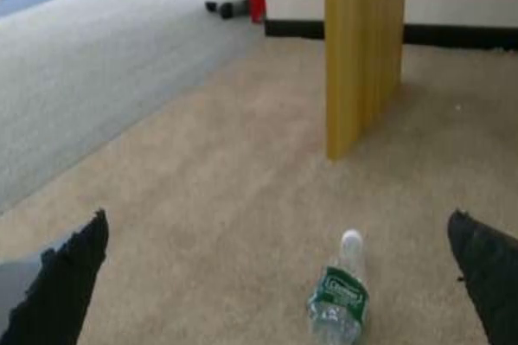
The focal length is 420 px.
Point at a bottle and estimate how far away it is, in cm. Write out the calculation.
Pixel: (338, 309)
Opposite edges: (312, 293), (367, 293)
Apparent size = 367 − 312 = 55 px
True size ≈ 7.1 cm
Depth = focal length × true size ÷ apparent size = 420 × 7.1 ÷ 55 = 54.2 cm
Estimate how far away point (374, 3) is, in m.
0.864
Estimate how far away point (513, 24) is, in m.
1.110
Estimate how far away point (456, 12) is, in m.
1.179
